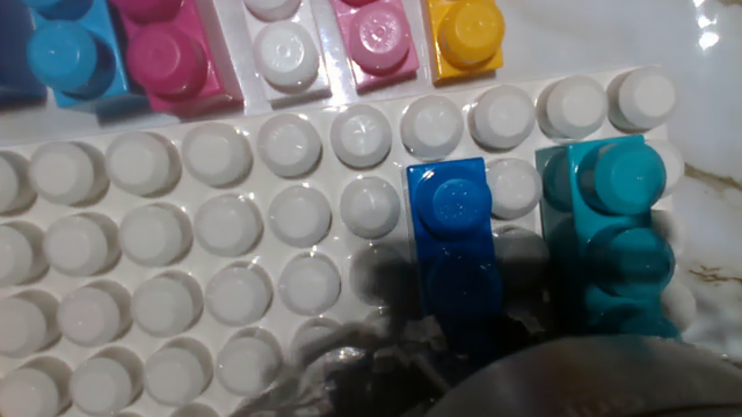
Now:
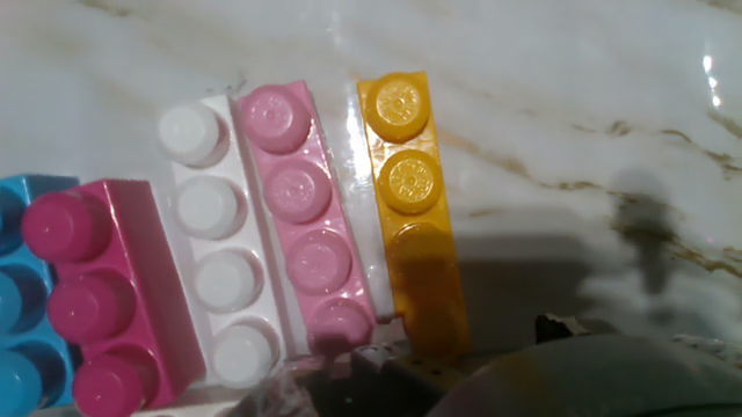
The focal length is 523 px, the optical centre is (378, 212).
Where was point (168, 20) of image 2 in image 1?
out of view
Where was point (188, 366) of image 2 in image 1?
[230, 81]
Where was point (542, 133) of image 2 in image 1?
out of view
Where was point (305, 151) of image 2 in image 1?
out of view
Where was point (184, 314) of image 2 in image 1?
[222, 40]
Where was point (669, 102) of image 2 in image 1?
out of view
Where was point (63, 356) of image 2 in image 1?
[110, 46]
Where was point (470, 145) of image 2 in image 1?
out of view
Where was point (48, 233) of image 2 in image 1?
out of view
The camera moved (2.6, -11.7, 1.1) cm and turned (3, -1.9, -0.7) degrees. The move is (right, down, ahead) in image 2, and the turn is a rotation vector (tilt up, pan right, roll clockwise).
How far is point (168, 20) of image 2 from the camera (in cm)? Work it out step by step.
Match in image 1: out of view, so can't triangulate
Estimated depth ≈ 24.8 cm
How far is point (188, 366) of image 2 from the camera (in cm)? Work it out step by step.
Match in image 1: (230, 81)
Lens distortion: small
Corrected for the turn = (230, 81) rotated by (-3, 1.9, 0.7) degrees = (252, 109)
Disparity in y = 109 − 366 = -257 px
Pixels from centre = 109 − 212 = -103 px
Depth = (focal length × move down − pixels from centre × move ahead) ÷ disparity = (523 × (-11.7) − (-103) × 1.1) ÷ (-257) = (-6119.1 − (-113.3)) ÷ (-257) = -6005.8 ÷ (-257) = 23.4 cm
